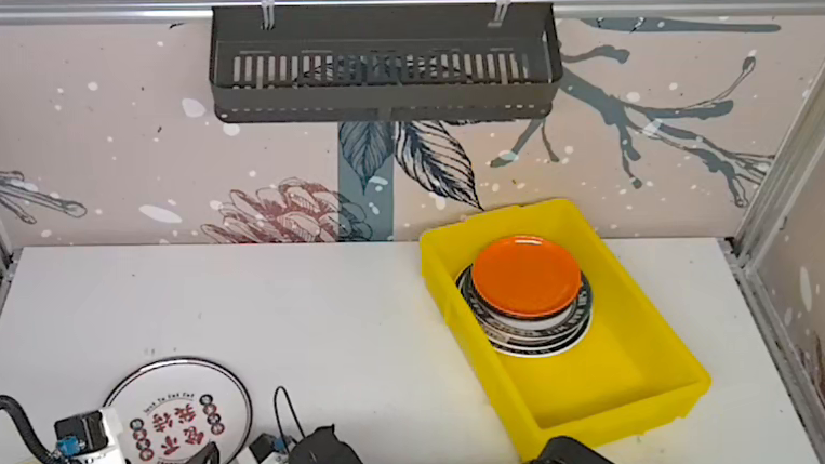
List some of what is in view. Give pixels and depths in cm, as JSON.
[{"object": "orange plate", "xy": [519, 278], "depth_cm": 112.8}, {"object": "yellow plastic bin", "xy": [631, 371], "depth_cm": 110.3}, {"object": "black round plate", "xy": [562, 329], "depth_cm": 108.5}]
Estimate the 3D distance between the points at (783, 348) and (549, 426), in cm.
50.9
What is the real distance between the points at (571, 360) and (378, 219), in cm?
37.6
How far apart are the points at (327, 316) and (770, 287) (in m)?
0.715
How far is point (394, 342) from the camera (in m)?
1.120
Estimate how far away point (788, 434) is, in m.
1.026
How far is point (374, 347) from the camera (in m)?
1.120
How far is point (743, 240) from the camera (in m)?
1.266
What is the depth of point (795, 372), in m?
1.156
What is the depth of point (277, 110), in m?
0.949
